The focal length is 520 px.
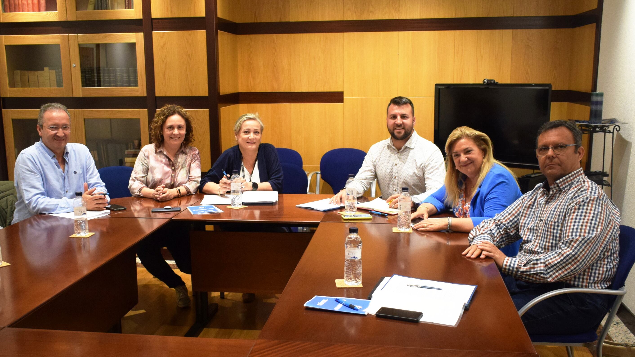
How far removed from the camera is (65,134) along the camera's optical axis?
3359mm

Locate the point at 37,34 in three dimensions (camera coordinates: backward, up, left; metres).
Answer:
(-4.85, 1.35, 2.62)

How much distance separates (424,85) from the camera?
16.6 feet

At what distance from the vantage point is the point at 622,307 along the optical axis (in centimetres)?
354

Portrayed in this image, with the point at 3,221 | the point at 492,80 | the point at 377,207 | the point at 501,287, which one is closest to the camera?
the point at 501,287

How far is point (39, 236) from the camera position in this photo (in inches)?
104

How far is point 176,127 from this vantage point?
12.3 feet

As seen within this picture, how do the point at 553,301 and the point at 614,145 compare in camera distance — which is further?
the point at 614,145

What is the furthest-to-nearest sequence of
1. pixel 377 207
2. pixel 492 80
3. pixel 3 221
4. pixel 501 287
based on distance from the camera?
pixel 492 80, pixel 3 221, pixel 377 207, pixel 501 287

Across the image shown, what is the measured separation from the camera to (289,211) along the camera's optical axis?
3.21 metres

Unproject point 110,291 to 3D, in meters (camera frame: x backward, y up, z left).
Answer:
(-2.96, -0.64, 1.18)

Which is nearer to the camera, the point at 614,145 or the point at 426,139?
the point at 614,145

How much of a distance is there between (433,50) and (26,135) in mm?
4041

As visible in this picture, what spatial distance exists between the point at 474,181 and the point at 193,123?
9.16 ft

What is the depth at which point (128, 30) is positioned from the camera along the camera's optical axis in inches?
185

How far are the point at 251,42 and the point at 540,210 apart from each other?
3711 mm

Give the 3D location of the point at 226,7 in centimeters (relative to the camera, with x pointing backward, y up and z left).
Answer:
(-486, 160, 85)

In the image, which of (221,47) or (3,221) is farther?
(221,47)

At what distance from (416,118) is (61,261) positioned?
3.62 metres

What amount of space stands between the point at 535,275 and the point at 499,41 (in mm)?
3316

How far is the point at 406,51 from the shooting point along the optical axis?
5035mm

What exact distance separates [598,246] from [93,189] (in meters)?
2.77

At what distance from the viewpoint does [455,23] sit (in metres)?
4.92
